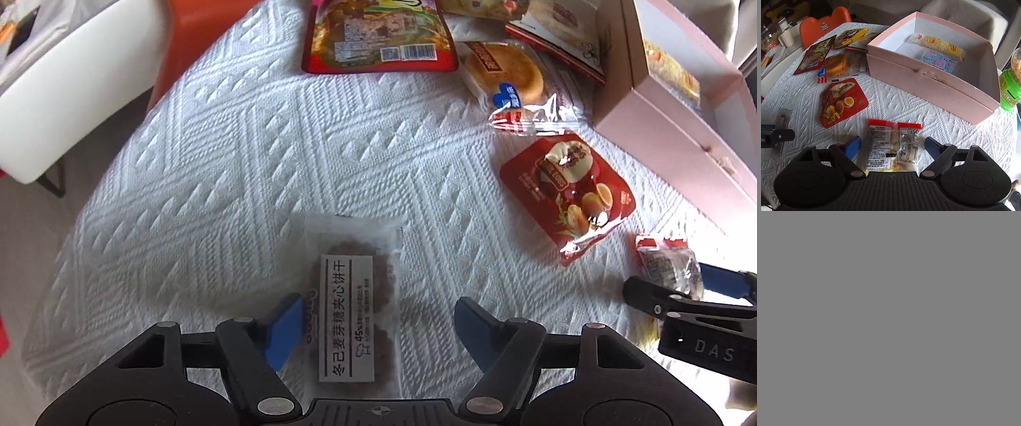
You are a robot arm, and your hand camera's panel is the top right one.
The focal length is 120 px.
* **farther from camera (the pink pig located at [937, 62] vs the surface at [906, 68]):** The pink pig located at [937, 62].
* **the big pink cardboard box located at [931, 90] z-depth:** 16.2 cm.
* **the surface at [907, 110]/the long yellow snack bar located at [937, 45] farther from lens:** The long yellow snack bar located at [937, 45].
